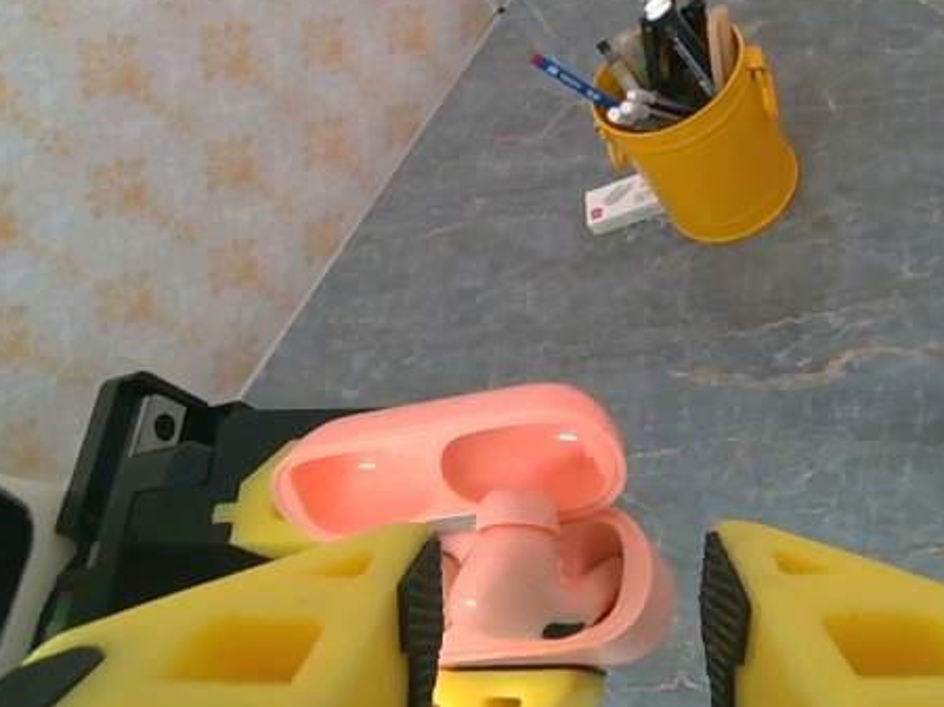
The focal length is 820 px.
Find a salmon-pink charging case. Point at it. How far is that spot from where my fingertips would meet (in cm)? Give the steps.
Where the fingertips would meet: at (571, 557), depth ≈ 9.3 cm
Salmon-pink charging case: at (529, 450), depth ≈ 12.9 cm
Ahead = object depth − fingertip depth = 12.9 − 9.3 = 3.6 cm
Right of the fingertips ≈ -0.6 cm
Down from the fingertips ≈ -0.4 cm
Distance = √(ahead² + right² + down²) = √(3.6² + (-0.6)² + (-0.4)²) = 3.7 cm
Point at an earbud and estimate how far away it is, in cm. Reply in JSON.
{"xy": [510, 592], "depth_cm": 12.3}
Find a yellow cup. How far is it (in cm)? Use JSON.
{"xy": [720, 170], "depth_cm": 48.3}
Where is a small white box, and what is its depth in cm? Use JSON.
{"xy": [617, 204], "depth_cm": 57.6}
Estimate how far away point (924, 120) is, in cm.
51.0
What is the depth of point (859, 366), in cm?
44.7
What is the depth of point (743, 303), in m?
0.502
